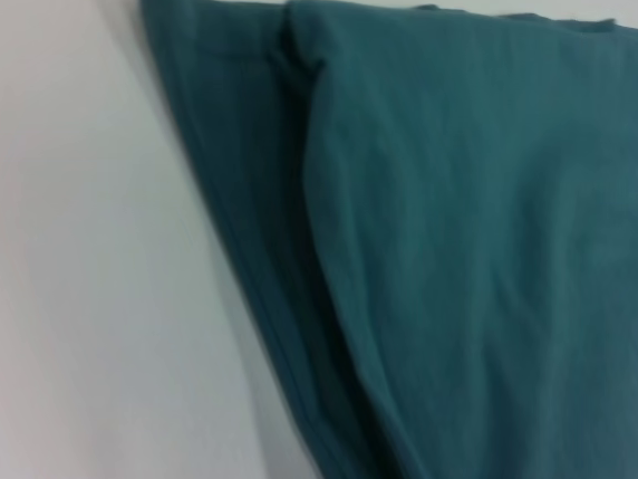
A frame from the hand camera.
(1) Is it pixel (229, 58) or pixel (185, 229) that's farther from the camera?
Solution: pixel (229, 58)
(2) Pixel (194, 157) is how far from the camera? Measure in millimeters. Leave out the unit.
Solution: 222
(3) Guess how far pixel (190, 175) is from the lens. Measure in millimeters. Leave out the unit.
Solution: 217
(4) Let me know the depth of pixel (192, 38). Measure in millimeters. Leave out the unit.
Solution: 234
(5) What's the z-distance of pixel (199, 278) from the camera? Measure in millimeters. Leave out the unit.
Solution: 211
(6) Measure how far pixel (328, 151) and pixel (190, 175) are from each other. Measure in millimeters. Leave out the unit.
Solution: 51
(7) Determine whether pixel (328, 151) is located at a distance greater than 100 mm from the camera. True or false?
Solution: true
